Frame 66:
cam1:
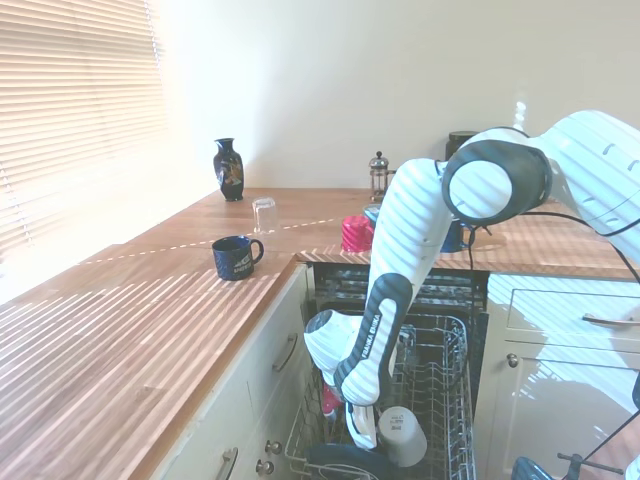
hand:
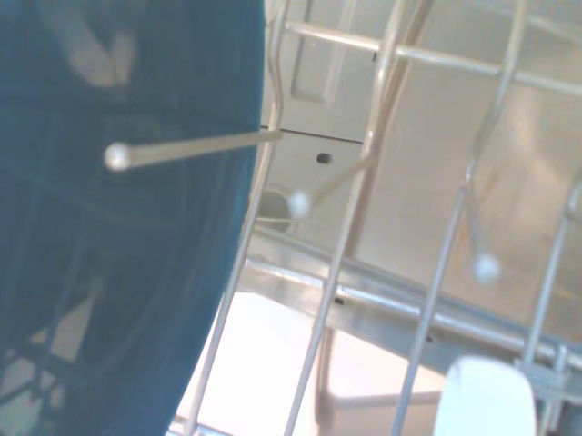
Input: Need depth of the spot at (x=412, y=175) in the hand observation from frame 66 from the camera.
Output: Around 37.8 cm
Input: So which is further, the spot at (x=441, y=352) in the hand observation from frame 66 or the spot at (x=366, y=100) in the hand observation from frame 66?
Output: The spot at (x=366, y=100) in the hand observation from frame 66
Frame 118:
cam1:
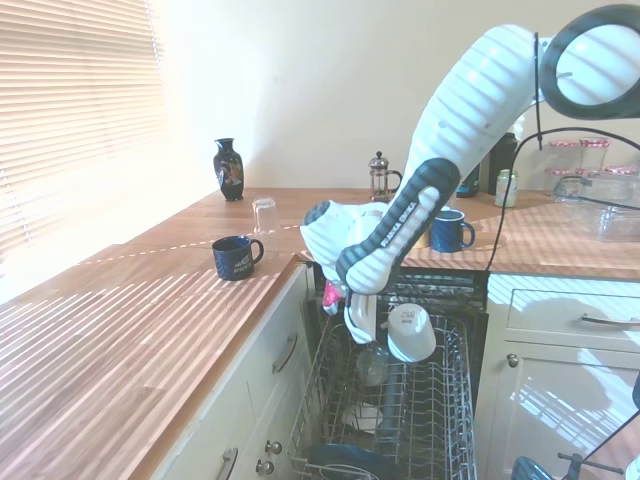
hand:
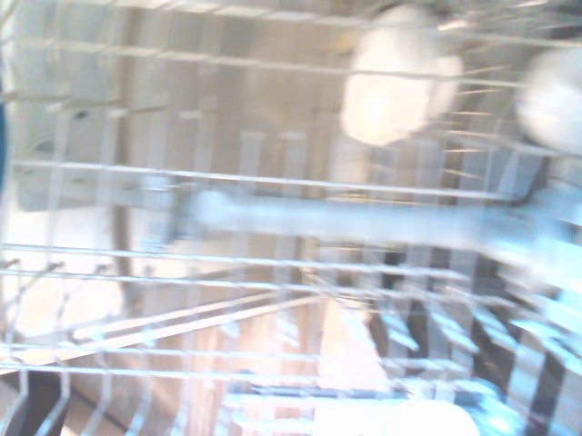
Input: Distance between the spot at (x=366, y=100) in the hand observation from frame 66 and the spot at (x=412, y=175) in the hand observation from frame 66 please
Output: Around 7.2 cm
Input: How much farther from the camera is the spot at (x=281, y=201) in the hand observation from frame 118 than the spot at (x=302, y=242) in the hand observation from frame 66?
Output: 18.1 cm
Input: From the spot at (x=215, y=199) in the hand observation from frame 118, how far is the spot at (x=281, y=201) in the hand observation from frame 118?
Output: Around 4.7 cm
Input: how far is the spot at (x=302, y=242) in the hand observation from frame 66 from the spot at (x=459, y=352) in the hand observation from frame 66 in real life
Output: Around 7.0 cm
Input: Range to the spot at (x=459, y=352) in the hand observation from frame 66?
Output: Around 19.5 cm
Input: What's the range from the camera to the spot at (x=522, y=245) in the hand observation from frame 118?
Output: Around 36.5 cm
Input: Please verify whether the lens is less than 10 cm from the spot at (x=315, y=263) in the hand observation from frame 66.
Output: No
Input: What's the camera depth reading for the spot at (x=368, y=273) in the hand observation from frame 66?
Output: Around 20.3 cm
